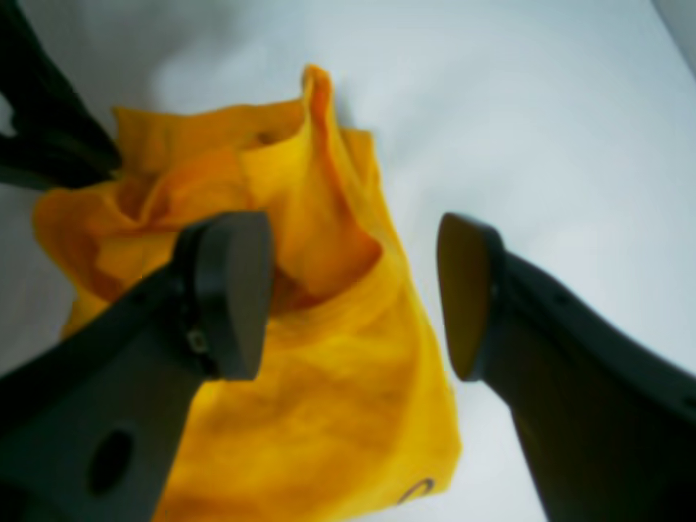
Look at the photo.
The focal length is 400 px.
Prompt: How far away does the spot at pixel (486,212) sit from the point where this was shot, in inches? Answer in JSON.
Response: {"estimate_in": 12.7}

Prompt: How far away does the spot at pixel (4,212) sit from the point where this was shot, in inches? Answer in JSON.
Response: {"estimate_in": 8.4}

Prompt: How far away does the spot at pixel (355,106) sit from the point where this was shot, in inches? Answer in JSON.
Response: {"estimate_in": 11.7}

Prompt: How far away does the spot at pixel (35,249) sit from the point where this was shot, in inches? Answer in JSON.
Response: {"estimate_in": 8.4}

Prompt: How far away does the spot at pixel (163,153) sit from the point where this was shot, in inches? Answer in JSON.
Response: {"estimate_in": 9.0}

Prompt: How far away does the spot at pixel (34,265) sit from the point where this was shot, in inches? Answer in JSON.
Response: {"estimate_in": 8.3}

